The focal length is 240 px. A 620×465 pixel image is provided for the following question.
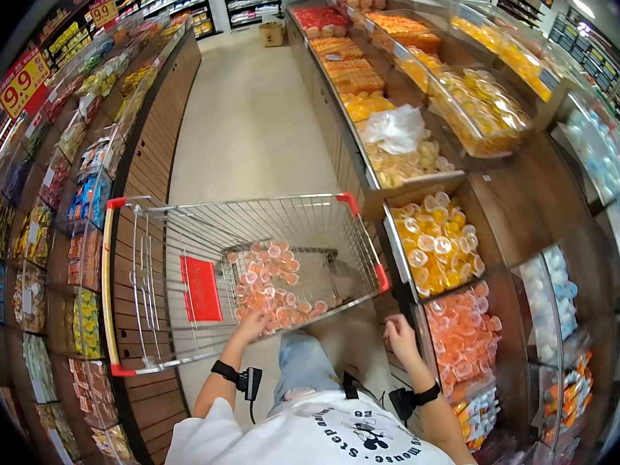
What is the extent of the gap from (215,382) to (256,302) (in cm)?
54.5

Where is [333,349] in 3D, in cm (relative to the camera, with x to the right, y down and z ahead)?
(13.5, 69.9, 130.4)

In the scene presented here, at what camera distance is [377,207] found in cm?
67.1

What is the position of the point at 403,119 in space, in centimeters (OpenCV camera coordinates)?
(30.9, -37.3, 68.2)

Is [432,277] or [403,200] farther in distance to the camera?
[403,200]

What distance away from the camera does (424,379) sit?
35.1 centimetres

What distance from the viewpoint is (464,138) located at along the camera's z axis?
0.550 meters

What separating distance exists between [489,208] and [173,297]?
171.8 cm

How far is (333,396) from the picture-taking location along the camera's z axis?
394 mm

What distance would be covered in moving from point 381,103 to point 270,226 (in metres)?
0.737

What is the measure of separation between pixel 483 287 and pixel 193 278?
0.952 meters

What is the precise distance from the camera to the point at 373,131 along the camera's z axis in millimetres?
681

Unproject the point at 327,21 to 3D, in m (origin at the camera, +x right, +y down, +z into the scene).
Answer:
(0.096, -1.338, 1.070)

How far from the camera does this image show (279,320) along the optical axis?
86.0 centimetres

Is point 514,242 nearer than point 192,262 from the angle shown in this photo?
Yes

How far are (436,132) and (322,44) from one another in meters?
0.919

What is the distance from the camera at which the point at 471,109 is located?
19.42 inches

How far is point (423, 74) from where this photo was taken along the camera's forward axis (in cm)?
61.3

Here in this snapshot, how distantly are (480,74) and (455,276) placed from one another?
689 millimetres

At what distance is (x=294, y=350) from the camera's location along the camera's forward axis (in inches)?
32.90
